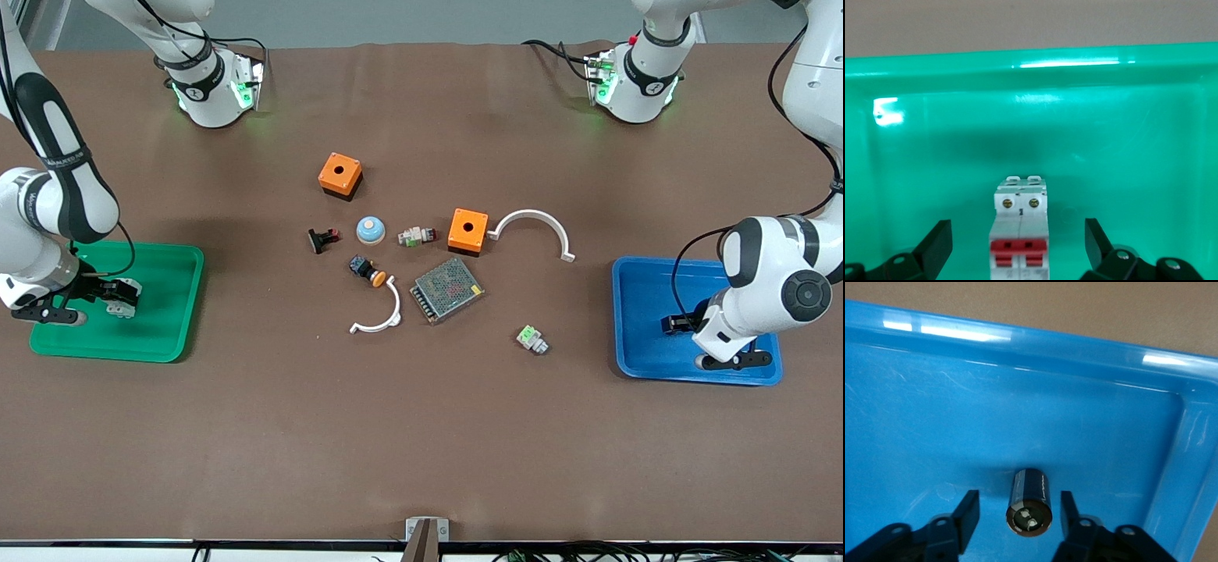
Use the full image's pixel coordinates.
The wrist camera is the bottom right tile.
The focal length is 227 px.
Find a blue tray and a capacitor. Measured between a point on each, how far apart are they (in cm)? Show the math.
Blue tray: at (1021, 346), depth ≈ 12.9 cm
Capacitor: at (1030, 502), depth ≈ 14.0 cm
Offset across the image ≈ 9.3 cm
Depth offset = 14.0 - 12.9 = 1.1 cm
Total distance = √(offset across the image² + depth offset²) = √(9.3² + 1.1²) = 9.4 cm
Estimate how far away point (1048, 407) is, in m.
0.167
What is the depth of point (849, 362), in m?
0.159
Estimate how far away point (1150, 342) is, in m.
0.154
